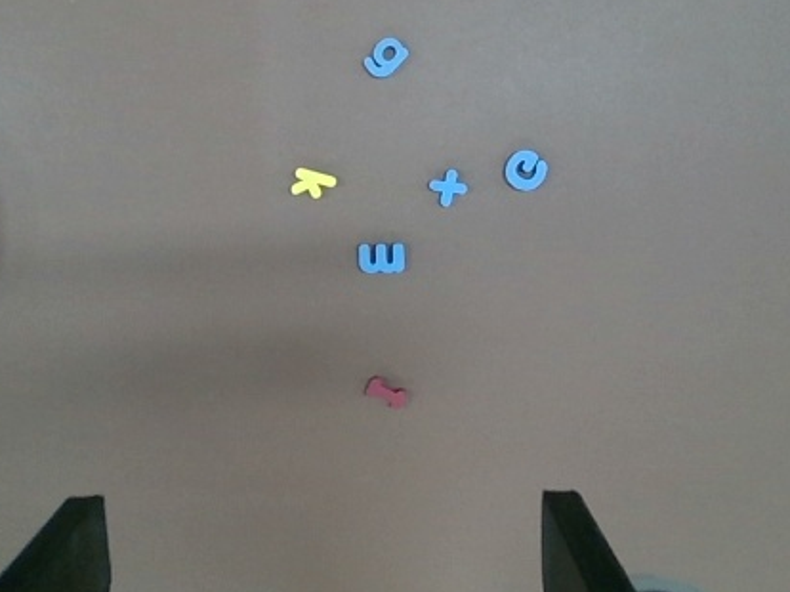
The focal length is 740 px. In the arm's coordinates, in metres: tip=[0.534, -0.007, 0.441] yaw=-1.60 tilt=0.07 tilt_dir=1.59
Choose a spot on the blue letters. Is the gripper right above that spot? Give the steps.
Blue letters: at (384, 258)
Going straight down, the gripper lands at: (391, 246)
Offset right in the picture ≈ -0.007 m
Offset up in the picture ≈ -0.009 m
Picture right, in the arm's axes = (cos(yaw), sin(yaw)) = (cos(-1.60), sin(-1.60)) = (-0.029, -1.000)
Picture up, in the arm's axes = (-sin(yaw), cos(yaw)) = (1.000, -0.029)
Move = offset right * picture right + offset up * picture up = -0.007 * (-0.029, -1.000) + (-0.009) * (1.000, -0.029) = (-0.009, 0.007) m
New position = tip + move = (0.534, -0.007) + (-0.009, 0.007) = (0.525, 0.000) m
Distance to move = sqrt((-0.009)^2 + 0.007^2) = 0.011 m
Lined up (within 0.02 m)? 0.011 < 0.02, so yes
